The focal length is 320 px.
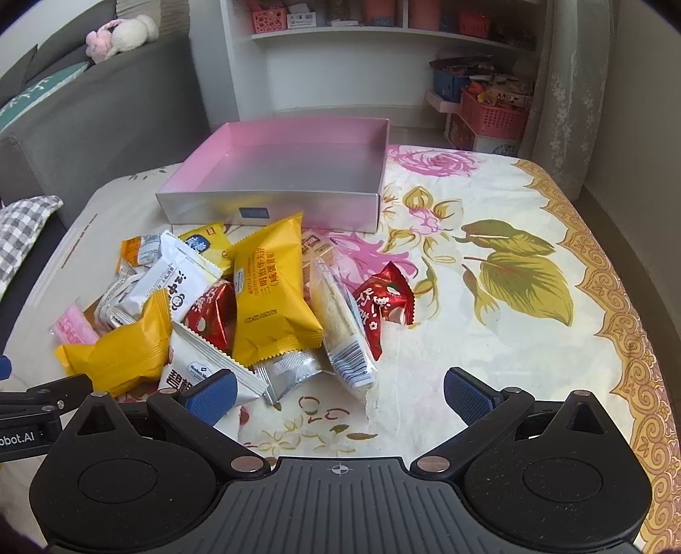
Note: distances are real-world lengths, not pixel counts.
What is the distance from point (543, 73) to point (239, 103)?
2.687 ft

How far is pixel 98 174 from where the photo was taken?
507 mm

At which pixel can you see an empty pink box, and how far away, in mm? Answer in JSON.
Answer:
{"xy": [290, 166], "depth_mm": 392}

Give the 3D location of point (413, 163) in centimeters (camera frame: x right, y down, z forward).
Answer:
(9.6, -17.5, 39.3)

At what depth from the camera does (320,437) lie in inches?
7.54

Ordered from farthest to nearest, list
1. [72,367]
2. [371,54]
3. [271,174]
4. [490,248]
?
[371,54]
[271,174]
[490,248]
[72,367]

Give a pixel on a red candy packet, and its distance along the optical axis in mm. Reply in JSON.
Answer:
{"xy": [383, 298], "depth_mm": 215}

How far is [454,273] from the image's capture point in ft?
0.904

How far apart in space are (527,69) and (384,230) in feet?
3.101

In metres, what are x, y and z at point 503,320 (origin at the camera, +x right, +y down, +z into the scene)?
(0.137, 0.022, 0.242)

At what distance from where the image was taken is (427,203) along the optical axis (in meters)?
0.341

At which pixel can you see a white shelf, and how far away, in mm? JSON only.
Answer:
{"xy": [383, 56], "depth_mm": 939}

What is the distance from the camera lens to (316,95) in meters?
1.075

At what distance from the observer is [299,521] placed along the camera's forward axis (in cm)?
4.2

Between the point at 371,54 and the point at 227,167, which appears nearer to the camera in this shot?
the point at 227,167

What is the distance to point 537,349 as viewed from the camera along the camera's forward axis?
0.223 metres

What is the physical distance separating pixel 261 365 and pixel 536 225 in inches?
13.01

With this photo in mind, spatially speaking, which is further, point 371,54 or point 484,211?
point 371,54

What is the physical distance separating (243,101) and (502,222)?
77.6cm

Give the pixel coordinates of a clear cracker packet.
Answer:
[341,320]

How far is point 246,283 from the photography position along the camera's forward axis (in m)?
0.214
